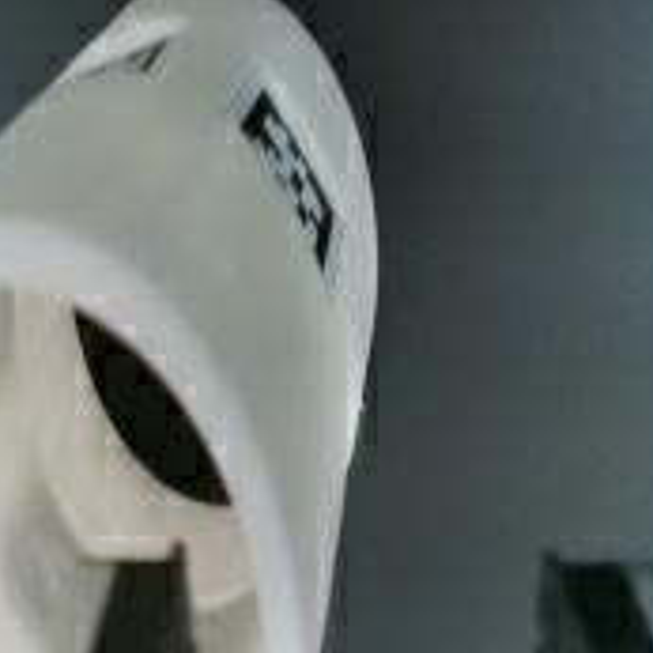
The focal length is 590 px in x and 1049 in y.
### From the camera's point of view, is the shade at 179,326 more than 200 mm away? Reply YES or NO.
NO

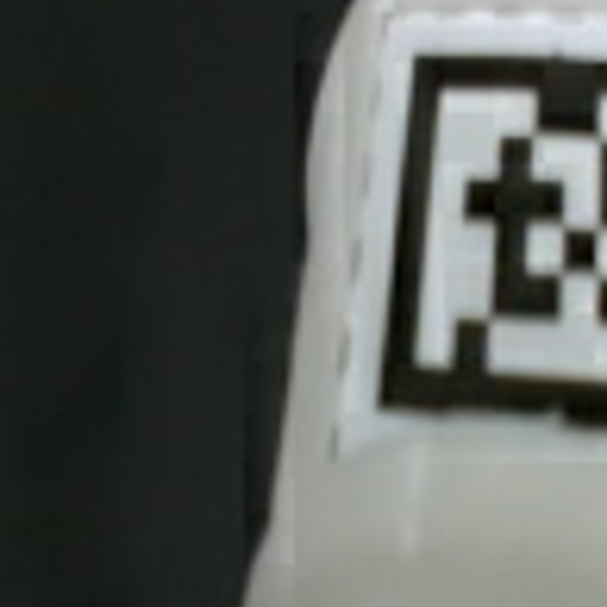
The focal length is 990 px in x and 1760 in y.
### From the camera's point of view, is pixel 90,190 more than 500 mm away? Reply YES or NO.
NO

